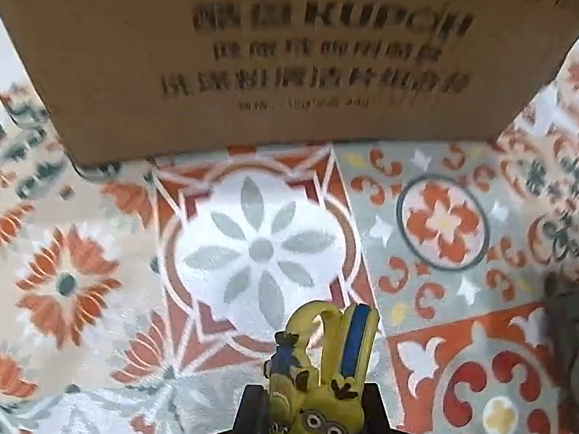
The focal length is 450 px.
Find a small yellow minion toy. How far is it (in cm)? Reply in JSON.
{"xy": [316, 413], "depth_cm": 10.0}
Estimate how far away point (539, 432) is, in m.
0.189
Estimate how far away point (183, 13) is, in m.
0.124
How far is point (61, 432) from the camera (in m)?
0.165
